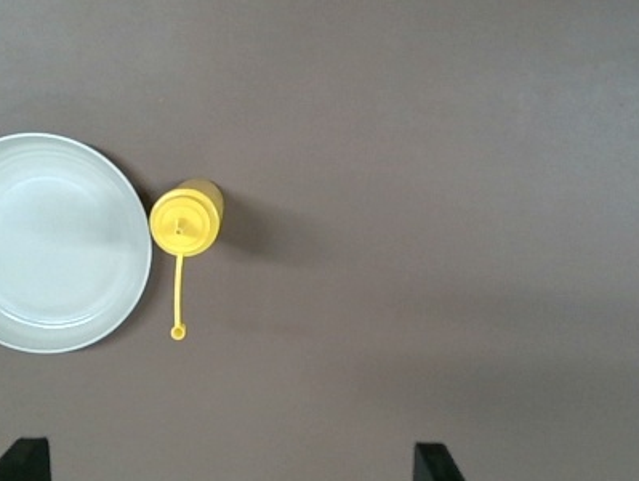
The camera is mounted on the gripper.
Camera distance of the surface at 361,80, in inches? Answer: 21.7 inches
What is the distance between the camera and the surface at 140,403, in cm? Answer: 58.6 centimetres
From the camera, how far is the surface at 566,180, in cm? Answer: 57.8 centimetres
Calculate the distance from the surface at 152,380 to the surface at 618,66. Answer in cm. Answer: 51.4 centimetres
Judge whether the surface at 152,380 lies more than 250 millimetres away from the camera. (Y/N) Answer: Y
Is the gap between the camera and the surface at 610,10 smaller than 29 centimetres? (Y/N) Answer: N
